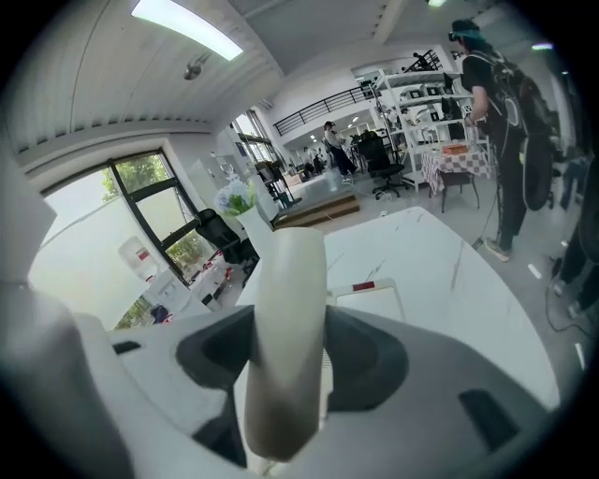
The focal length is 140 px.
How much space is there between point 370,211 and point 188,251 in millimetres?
3063

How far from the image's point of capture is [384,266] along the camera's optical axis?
31.5 cm

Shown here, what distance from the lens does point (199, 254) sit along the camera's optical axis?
7.508 ft

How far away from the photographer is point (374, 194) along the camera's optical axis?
2.466m

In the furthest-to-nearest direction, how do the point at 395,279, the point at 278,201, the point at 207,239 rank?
the point at 278,201
the point at 207,239
the point at 395,279

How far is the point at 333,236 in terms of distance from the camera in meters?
0.534

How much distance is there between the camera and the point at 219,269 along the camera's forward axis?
195.7 cm

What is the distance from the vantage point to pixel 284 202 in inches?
147.25

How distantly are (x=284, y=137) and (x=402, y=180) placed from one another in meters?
4.903

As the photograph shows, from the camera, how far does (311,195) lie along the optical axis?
3550 millimetres

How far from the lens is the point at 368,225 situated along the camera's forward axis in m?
0.483

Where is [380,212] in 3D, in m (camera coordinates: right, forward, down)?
(1.309, 1.893, -0.407)

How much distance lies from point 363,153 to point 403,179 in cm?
93.6

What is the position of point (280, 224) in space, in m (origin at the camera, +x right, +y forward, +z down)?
(-0.267, 3.051, -0.349)

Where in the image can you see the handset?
(285, 318)

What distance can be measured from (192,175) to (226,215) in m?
2.239

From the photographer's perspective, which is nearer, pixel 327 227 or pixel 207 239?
pixel 207 239

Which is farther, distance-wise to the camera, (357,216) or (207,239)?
(357,216)
